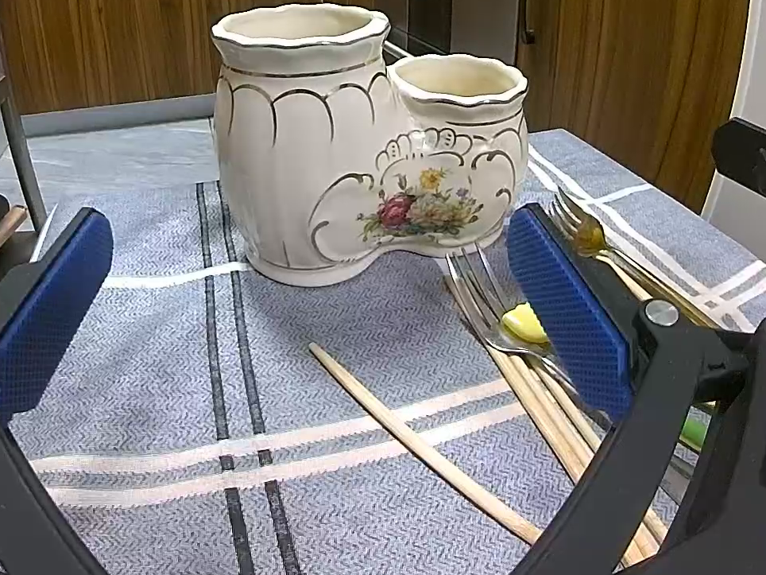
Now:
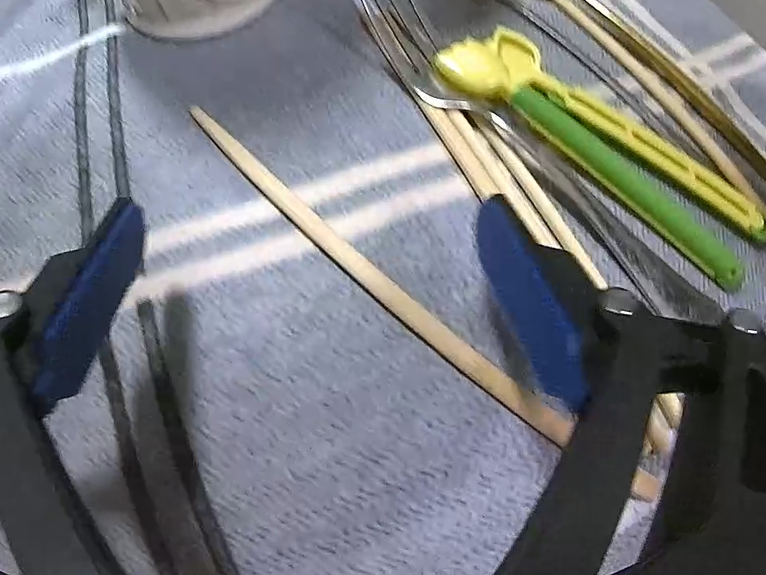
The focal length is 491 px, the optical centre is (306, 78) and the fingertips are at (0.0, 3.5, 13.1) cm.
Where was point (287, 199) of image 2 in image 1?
[387, 415]
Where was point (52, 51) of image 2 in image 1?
[179, 274]
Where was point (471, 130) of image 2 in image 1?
[526, 368]
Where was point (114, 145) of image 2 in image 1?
[243, 363]
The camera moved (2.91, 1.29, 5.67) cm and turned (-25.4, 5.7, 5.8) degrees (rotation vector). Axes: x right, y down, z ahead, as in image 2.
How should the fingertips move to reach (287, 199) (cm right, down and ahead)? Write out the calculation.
Match in image 1: (387, 415)
Lens distortion: too large to triangulate
Depth ≈ 14.6 cm
Right of the camera = (x - centre x) · depth / focal length = (287 - 306) · 14.6 / 491 = -0.6 cm
Down from the camera = (y - centre y) · depth / focal length = (199 - 78) · 14.6 / 491 = 3.6 cm
From the fingertips = (right, down, depth) - fingertips = (-0.6, 3.6, 14.6) - (0.0, 3.5, 13.1) = (-0.6, 0.1, 1.5) cm
Between the fingers? maybe
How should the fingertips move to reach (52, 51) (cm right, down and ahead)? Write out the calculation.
Match in image 1: (179, 274)
Lens distortion: too large to triangulate
Depth ≈ 20.8 cm
Right of the camera ≈ -11.9 cm
Down from the camera ≈ -1.3 cm
From the fingertips = (right, down, depth) - fingertips = (-11.9, -1.3, 20.8) - (0.0, 3.5, 13.1) = (-11.9, -4.8, 7.7) cm
Between the fingers? no
